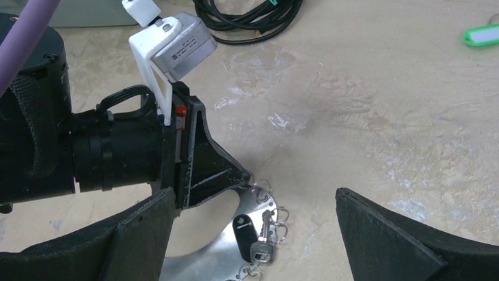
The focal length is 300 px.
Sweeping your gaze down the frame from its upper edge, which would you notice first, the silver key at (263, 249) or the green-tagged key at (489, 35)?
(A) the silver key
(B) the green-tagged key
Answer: (B)
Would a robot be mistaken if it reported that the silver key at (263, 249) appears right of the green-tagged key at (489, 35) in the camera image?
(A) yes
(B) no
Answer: (A)
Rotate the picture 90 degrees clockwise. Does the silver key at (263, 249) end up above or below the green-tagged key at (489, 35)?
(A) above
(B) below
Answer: (A)
